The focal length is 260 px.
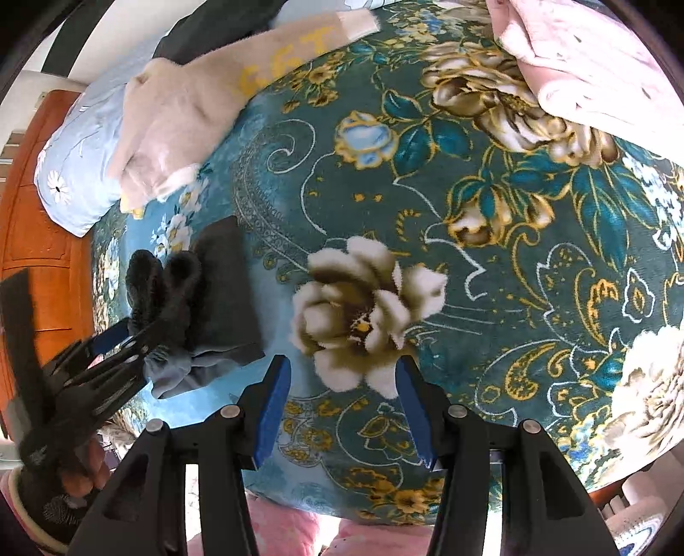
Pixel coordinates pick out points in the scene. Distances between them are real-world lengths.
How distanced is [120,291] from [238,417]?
0.74 metres

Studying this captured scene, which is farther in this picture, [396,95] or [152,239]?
[152,239]

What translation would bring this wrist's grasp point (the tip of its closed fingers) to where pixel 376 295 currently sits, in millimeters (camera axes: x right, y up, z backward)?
(32, 34, -113)

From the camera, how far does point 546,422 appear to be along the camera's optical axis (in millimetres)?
168

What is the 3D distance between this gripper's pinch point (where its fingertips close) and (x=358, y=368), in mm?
127

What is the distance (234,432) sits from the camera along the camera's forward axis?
7.1cm

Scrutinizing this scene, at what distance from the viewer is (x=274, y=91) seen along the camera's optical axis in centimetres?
30.1

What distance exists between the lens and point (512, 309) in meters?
0.19

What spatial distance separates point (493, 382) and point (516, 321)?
5.7 centimetres

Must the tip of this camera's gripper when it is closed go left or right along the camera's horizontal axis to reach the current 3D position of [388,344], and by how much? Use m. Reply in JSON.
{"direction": "right", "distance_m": 0.043}

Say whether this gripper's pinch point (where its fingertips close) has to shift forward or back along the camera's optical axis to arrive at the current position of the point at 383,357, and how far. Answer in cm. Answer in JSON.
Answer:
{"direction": "forward", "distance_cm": 11.0}

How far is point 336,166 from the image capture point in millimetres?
257

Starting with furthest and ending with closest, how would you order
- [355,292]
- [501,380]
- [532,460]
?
[355,292]
[501,380]
[532,460]

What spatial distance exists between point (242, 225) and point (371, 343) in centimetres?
21.9

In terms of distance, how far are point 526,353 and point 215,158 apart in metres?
0.49

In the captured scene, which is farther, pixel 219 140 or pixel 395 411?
pixel 219 140

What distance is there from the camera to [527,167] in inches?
6.86

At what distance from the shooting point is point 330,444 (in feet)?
0.86

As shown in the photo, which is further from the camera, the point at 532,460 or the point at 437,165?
the point at 437,165

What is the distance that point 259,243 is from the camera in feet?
1.00

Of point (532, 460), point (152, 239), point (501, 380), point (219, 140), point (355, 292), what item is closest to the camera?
point (532, 460)

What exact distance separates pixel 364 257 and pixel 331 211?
0.199 ft

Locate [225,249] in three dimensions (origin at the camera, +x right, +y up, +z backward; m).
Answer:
(-0.136, 0.051, -0.288)

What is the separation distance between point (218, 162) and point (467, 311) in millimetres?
403

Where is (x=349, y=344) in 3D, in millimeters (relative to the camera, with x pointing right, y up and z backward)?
(8, -49, -254)

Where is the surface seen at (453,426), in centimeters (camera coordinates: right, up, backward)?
(3.5, -4.2, -7.0)

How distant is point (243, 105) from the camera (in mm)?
305
